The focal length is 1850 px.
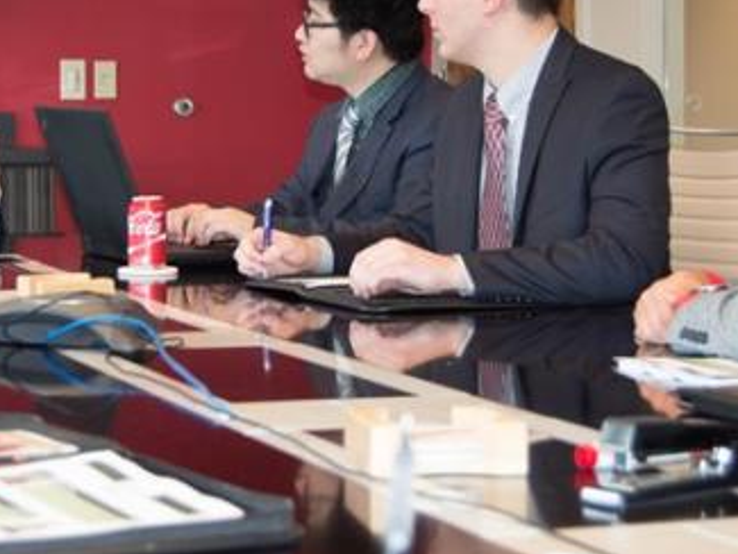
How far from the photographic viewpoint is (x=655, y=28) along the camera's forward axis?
578 centimetres

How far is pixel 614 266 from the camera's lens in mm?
2713

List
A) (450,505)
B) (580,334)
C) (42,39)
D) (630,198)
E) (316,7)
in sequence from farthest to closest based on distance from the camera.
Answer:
(42,39) > (316,7) > (630,198) > (580,334) > (450,505)

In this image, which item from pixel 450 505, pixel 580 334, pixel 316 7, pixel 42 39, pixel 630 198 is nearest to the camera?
pixel 450 505

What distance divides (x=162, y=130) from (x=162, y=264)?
2.74m

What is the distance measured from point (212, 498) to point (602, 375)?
0.83 meters

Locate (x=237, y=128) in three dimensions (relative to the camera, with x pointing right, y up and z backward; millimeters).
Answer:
(-433, 489, -6078)

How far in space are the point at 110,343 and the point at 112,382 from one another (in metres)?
0.24

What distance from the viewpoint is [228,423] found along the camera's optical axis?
64.1 inches

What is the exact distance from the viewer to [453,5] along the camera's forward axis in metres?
3.25

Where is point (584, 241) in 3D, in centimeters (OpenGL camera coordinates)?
(32, 5, -274)

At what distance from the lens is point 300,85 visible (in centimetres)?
616

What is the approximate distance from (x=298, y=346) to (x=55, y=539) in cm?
117

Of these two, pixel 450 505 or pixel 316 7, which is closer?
pixel 450 505

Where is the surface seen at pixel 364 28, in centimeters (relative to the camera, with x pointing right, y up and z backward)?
(-1, 54, -404)

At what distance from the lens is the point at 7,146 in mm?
5606

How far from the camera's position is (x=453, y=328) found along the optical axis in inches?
94.5

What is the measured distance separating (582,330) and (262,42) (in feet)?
12.6

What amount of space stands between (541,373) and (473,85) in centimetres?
141

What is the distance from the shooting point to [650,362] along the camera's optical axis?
1.97 metres

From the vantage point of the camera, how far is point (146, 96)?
5925 millimetres

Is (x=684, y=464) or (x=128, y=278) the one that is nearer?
(x=684, y=464)

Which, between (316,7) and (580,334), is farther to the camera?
(316,7)
